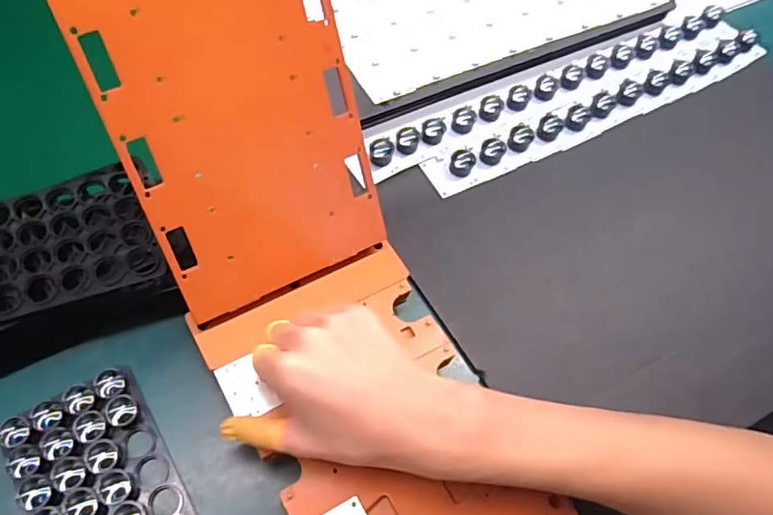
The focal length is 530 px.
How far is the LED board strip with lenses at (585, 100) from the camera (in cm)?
52.3
